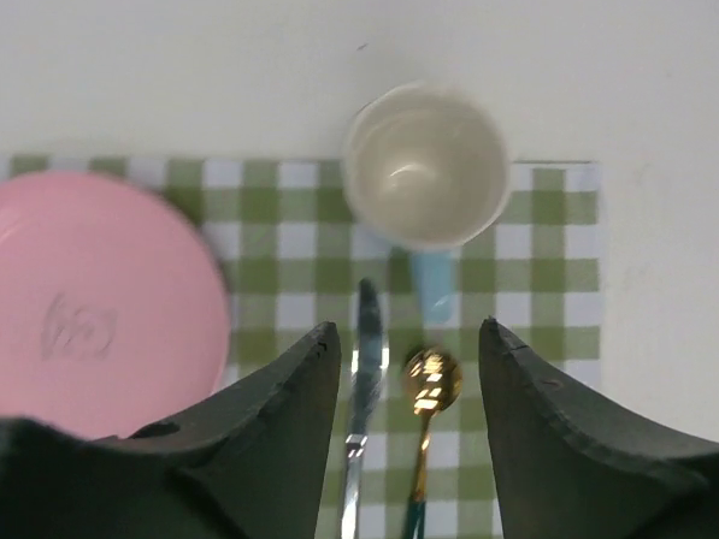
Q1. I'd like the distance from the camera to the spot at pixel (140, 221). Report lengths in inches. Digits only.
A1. 13.2

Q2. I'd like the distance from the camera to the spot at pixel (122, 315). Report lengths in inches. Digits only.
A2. 13.5

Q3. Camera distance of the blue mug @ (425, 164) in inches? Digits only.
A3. 13.6

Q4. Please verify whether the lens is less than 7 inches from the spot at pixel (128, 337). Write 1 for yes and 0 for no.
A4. 0

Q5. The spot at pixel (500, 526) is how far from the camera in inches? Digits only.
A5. 13.8

